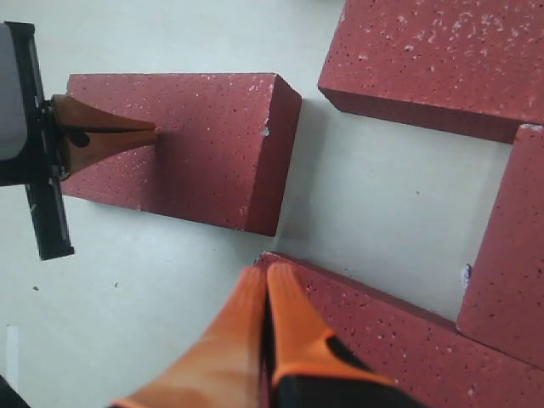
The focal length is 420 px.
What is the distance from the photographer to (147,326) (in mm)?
378

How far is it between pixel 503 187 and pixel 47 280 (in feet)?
1.450

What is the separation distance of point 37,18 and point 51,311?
0.385 metres

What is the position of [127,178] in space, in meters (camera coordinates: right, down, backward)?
(-0.119, -0.006, -0.349)

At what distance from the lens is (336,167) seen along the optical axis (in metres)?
0.323

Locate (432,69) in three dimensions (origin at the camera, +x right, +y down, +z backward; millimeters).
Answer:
(99, -72, -258)

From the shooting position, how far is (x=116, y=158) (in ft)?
1.174

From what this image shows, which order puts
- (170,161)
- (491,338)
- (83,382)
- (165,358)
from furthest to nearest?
(83,382) → (165,358) → (170,161) → (491,338)

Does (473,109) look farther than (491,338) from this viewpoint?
Yes

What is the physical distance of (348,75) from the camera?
0.930ft

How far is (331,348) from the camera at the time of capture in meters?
0.077

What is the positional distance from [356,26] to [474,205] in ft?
0.468

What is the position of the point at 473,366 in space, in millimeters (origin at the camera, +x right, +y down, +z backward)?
(103, 92, -215)

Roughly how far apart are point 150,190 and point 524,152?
25.5 centimetres

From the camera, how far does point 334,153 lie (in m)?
0.326

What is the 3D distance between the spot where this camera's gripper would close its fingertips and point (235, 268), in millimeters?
232

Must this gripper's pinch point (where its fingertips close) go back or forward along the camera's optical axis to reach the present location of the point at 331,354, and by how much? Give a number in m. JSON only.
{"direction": "back", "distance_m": 0.045}

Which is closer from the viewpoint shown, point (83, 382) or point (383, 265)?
point (383, 265)

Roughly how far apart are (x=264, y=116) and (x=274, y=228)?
91 mm

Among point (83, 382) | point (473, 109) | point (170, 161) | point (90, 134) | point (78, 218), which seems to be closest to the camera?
point (473, 109)

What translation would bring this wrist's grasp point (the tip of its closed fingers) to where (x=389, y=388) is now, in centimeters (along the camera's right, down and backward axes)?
(1.9, -0.1, 5.5)

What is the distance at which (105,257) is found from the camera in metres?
0.419

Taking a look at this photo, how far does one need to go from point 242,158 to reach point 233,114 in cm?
3.5

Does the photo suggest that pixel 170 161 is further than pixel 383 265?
Yes

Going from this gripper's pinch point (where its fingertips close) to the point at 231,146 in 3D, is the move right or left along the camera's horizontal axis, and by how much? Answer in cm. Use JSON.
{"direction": "left", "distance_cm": 2.8}

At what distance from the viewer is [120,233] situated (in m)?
0.417

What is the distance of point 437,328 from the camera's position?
226 millimetres
